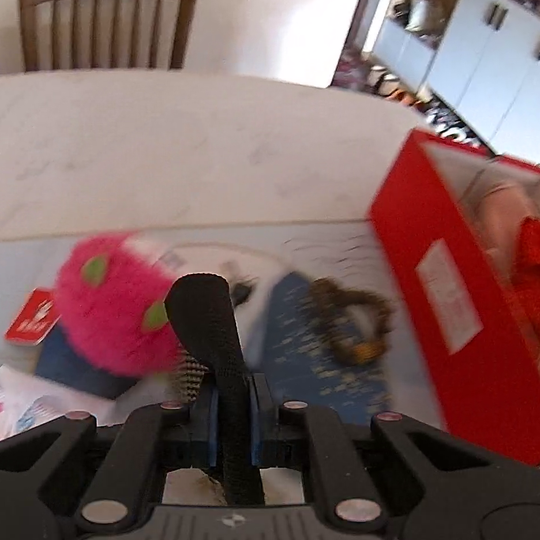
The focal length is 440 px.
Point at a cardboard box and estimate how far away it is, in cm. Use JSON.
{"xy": [497, 402], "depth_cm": 22.5}
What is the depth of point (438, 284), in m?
0.295
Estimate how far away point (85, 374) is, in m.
0.261
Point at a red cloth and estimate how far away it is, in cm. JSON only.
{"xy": [536, 262], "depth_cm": 28.6}
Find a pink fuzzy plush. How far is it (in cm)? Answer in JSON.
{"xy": [103, 317], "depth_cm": 21.3}
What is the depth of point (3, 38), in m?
0.924
